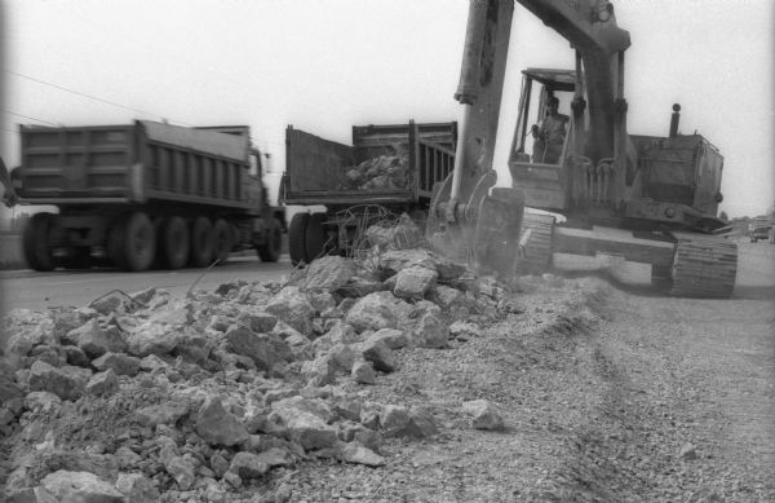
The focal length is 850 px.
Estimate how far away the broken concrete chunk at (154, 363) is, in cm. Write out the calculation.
Edge pixels: (141, 360), (169, 370)
Real size ≈ 15.7 cm
Size in the image = √((169 - 141)² + (370 - 360)²) = 30 px
Depth = focal length · real size / size in the image = 850 · 15.7 / 30 = 444.8 cm
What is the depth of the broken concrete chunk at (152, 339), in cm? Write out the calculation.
Edge pixels: (126, 339), (178, 339)
Real size ≈ 29.2 cm
Size in the image = 178 - 126 = 52 px
Depth = focal length · real size / size in the image = 850 · 29.2 / 52 = 477.3 cm
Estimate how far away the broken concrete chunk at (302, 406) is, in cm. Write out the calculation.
Edge pixels: (273, 401), (334, 415)
Real size ≈ 29.8 cm
Size in the image = √((334 - 273)² + (415 - 401)²) = 63 px
Depth = focal length · real size / size in the image = 850 · 29.8 / 63 = 402.1 cm
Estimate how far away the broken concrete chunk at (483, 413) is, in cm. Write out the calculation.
Edge pixels: (461, 411), (499, 411)
Real size ≈ 19.6 cm
Size in the image = 499 - 461 = 38 px
Depth = focal length · real size / size in the image = 850 · 19.6 / 38 = 438.4 cm
